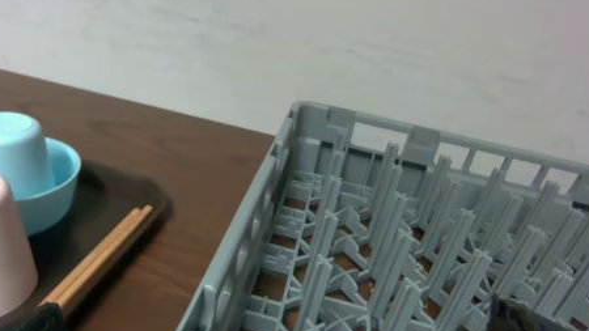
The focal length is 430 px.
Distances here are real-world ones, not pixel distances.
For the log: distance between the spot at pixel <22, 97> and the spot at pixel <13, 96>? Answer in a sentence.
Taking depth into account, the spot at pixel <22, 97> and the spot at pixel <13, 96> are 13 mm apart.
closer one? the spot at pixel <236, 270> / the spot at pixel <373, 189>
Answer in a sentence.
Of the spot at pixel <373, 189> and the spot at pixel <236, 270>, the one nearer the lens is the spot at pixel <236, 270>.
What is the depth value of the spot at pixel <350, 33>? Answer in a sentence.
The estimated depth of the spot at pixel <350, 33> from the camera is 555 mm.
Estimate the distance between the camera and the spot at pixel <386, 21>. Answer in a sentence.
The camera is separated from the spot at pixel <386, 21> by 542 mm.
What's the spatial distance between the spot at pixel <373, 189> and the spot at pixel <350, 33>? Answer in a sentence.
The distance of the spot at pixel <373, 189> from the spot at pixel <350, 33> is about 214 mm.
